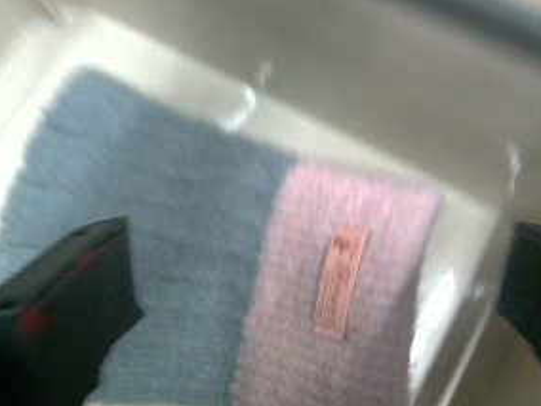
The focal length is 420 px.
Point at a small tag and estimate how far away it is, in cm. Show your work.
Location: (347, 248)
Edges: (326, 334), (350, 230)
Size in the image = sqrt((350 - 326)**2 + (334 - 230)**2) = 107 px
Actual size ~ 3.3 cm
Depth = focal length * actual size / size in the image = 420 * 3.3 / 107 = 13.0 cm
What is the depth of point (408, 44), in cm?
11.4
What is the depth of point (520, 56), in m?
0.099
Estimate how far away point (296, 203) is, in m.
0.133
